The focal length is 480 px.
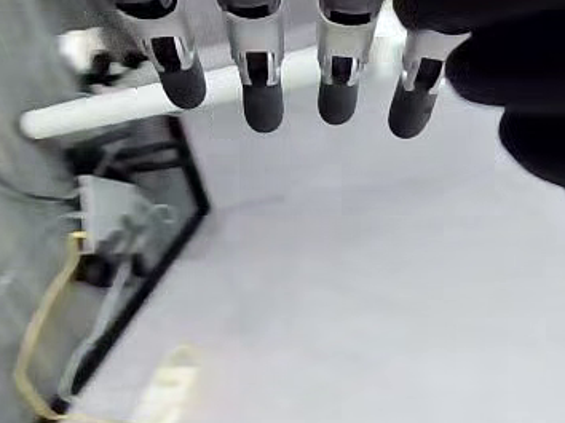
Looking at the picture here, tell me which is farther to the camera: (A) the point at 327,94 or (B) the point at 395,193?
(B) the point at 395,193

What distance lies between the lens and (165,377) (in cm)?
81.0

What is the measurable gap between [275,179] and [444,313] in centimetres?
57.4

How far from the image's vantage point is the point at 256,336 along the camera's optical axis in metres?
0.824

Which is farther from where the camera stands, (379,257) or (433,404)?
(379,257)

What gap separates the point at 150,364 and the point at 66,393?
144 millimetres

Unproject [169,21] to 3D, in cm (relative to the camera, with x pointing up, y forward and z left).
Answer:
(6.0, 15.5, 3.4)

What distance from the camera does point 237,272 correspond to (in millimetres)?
984

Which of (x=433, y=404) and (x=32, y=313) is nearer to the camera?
(x=433, y=404)

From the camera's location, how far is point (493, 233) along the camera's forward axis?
86.3 cm

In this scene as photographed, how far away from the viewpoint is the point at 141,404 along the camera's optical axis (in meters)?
0.779

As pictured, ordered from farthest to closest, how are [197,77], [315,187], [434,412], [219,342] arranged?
[315,187] → [219,342] → [434,412] → [197,77]

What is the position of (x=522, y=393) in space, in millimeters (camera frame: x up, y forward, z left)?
(-238, 593, -313)

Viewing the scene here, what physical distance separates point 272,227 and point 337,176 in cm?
20.6

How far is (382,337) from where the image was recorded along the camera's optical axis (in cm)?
74.4

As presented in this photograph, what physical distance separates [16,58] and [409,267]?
2.608 ft

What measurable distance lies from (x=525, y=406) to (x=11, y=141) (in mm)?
910

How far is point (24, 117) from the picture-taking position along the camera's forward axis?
91.8 cm

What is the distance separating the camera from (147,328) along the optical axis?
3.037 feet

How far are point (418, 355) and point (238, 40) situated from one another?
24.42 inches

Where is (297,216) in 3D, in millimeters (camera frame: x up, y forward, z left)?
(-8, 1091, -36)

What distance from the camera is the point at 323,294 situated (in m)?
0.862

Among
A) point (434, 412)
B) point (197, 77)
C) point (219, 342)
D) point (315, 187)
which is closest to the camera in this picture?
point (197, 77)
